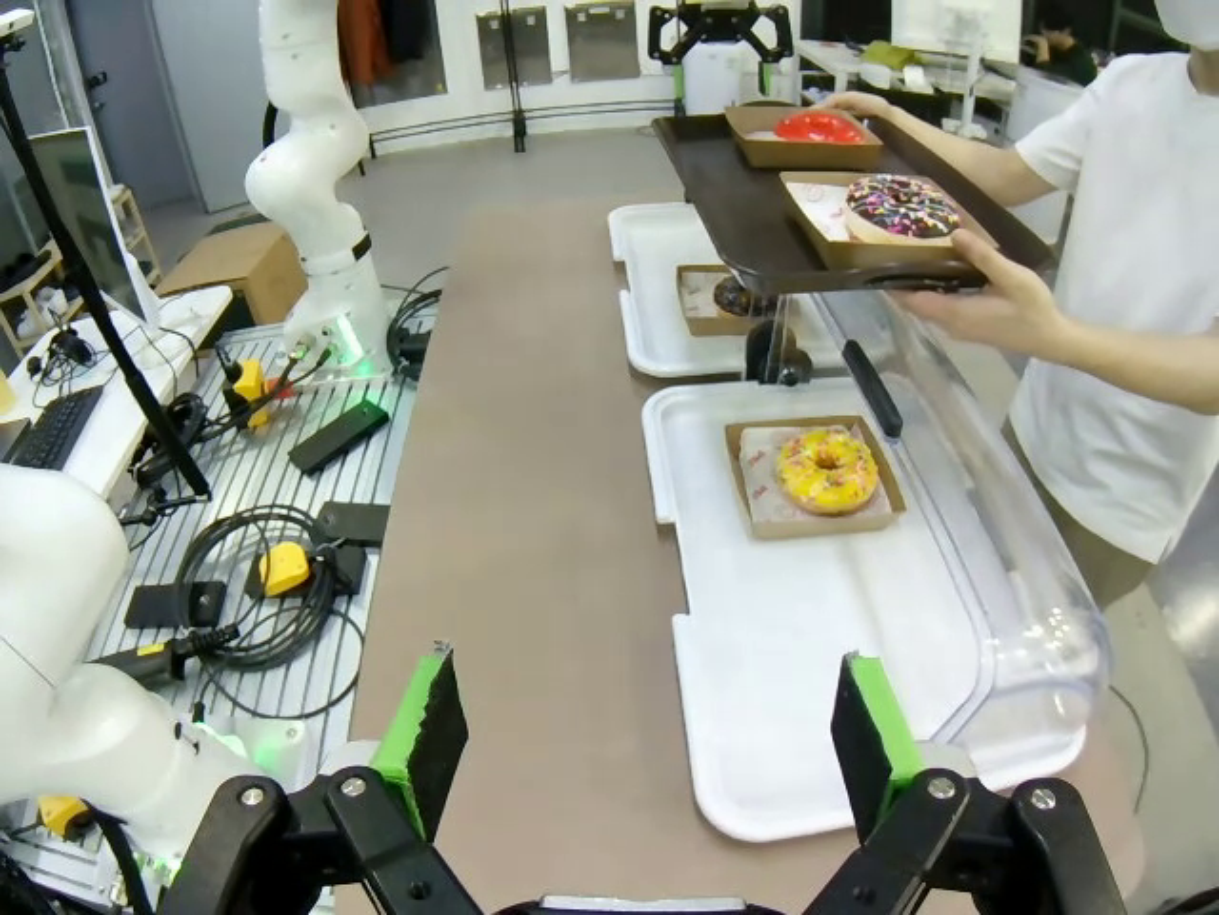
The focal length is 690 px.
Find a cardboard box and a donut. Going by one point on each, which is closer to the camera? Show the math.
Cardboard box: pixel (840, 252), depth: about 46.8 cm
Donut: pixel (827, 471), depth: about 60.7 cm
Compare the depths: 46.8 < 60.7
Closer: cardboard box
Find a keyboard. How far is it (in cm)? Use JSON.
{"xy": [44, 447], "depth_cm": 87.0}
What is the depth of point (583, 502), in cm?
64.4
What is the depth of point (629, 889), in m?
0.399
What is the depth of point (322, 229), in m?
0.910
